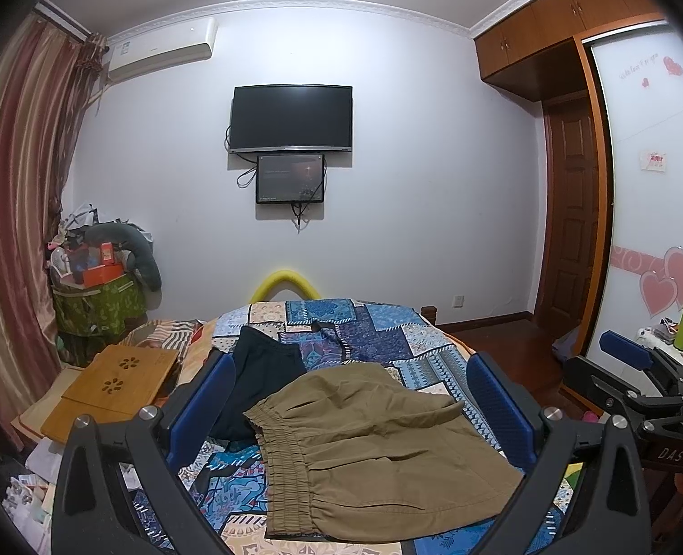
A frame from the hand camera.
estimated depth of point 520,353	1618 mm
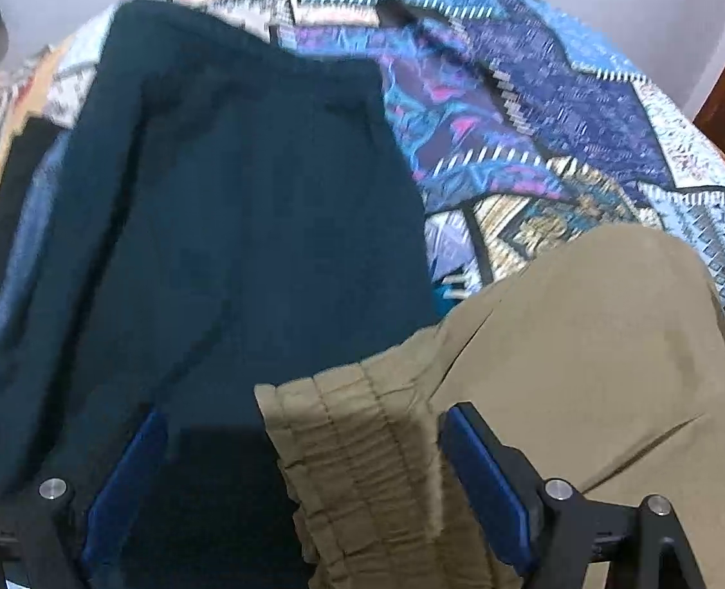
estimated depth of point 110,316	139 mm
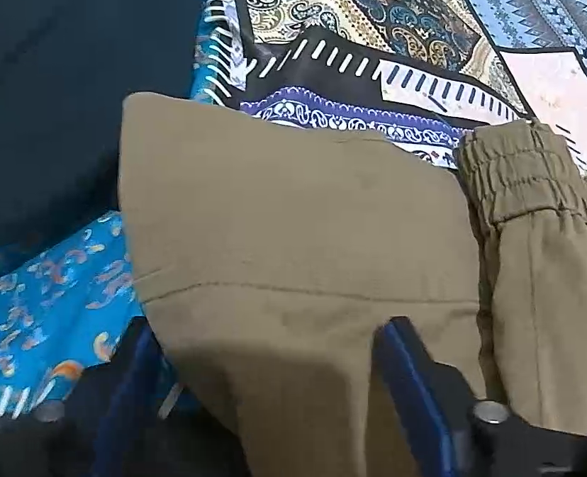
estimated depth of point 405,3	246 mm
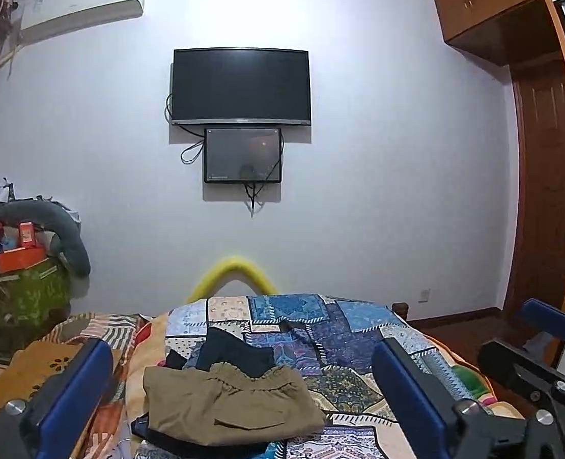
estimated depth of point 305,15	1545 mm
